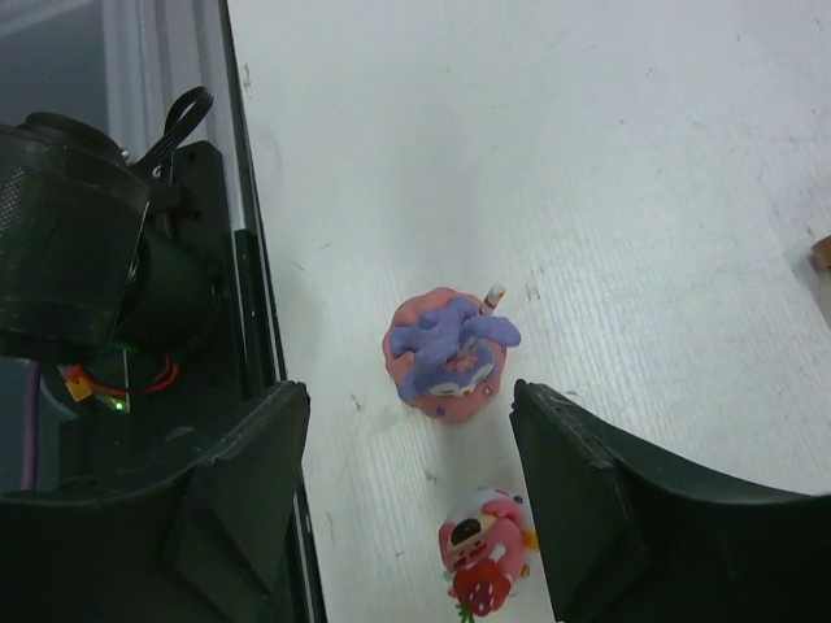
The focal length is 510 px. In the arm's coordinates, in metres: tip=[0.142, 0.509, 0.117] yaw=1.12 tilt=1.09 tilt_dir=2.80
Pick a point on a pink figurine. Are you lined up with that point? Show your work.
Pink figurine: pixel (446, 340)
Spot straight below the gripper: (434, 387)
Offset right in the picture ≈ 0.004 m
Offset up in the picture ≈ 0.019 m
Picture right, in the arm's axes = (cos(yaw), sin(yaw)) = (cos(1.12), sin(1.12)) = (0.436, 0.900)
Picture up, in the arm's axes = (-sin(yaw), cos(yaw)) = (-0.900, 0.436)
Move = offset right · picture right + offset up · picture up = 0.004 · (0.436, 0.900) + 0.019 · (-0.900, 0.436) = (-0.015, 0.012) m
Goal = tip + move = (0.142, 0.509) + (-0.015, 0.012) = (0.127, 0.521) m
Length of the move = √((-0.015)² + 0.012²) = 0.019 m
Lined up (within 0.02 m)? 0.019 < 0.02, so yes
